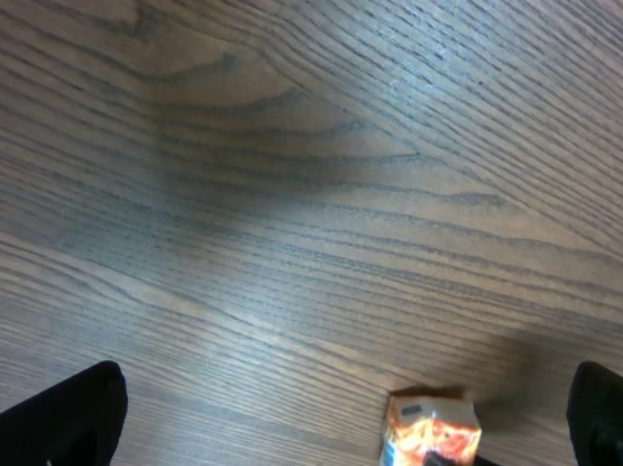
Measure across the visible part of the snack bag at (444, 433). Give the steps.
Physical span ~ 5.9 cm
Endpoints: (384, 433), (479, 433)
Apparent span = 479 - 384 = 95 px
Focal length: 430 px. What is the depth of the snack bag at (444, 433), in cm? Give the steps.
Depth = focal length * physical span / apparent span = 430 * 5.9 / 95 = 26.7 cm
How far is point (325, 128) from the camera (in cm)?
19.4
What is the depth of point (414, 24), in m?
0.18
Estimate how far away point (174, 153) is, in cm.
19.2
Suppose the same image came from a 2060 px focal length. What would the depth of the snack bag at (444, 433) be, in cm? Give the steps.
Depth = focal length * physical span / apparent span = 2060 * 5.9 / 95 = 127.9 cm
